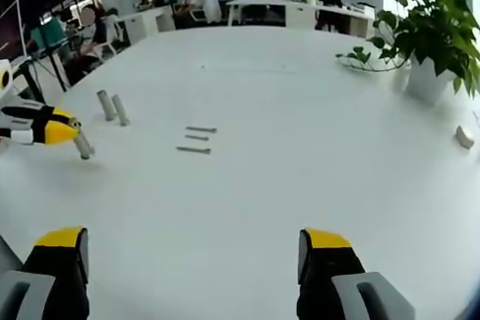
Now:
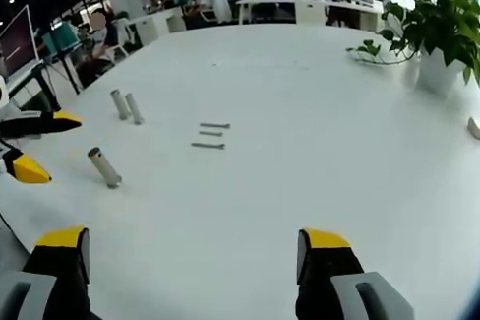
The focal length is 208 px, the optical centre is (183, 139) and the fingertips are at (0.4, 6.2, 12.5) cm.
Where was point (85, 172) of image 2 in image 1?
[74, 173]
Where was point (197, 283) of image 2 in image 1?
[188, 287]
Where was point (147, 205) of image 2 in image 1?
[136, 208]
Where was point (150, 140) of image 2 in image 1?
[136, 142]
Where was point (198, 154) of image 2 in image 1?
[186, 158]
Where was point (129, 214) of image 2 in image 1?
[119, 217]
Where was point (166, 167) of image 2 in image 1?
[154, 171]
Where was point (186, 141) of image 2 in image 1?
[172, 144]
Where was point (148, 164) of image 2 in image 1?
[135, 167]
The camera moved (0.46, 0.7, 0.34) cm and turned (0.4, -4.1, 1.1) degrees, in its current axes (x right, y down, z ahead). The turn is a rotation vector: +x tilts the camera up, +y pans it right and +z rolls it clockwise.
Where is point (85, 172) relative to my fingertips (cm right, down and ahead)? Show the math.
Match in image 1: (74, 173)
Lens distortion: too large to triangulate
Depth by eye ≈ 33.0 cm
Right of the camera ≈ -17.1 cm
Down from the camera ≈ 5.9 cm
From the fingertips = (right, down, depth) - fingertips = (-17.1, 5.9, 33.0) - (0.4, 6.2, 12.5) = (-17.5, -0.3, 20.5) cm
Between the fingers? no
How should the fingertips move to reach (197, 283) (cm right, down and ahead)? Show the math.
Match in image 1: (188, 287)
Lens distortion: too large to triangulate
Depth by eye ≈ 16.2 cm
Right of the camera ≈ 1.3 cm
Down from the camera ≈ 13.6 cm
From the fingertips = (right, down, depth) - fingertips = (1.3, 13.6, 16.2) - (0.4, 6.2, 12.5) = (0.9, 7.4, 3.7) cm
Between the fingers? no
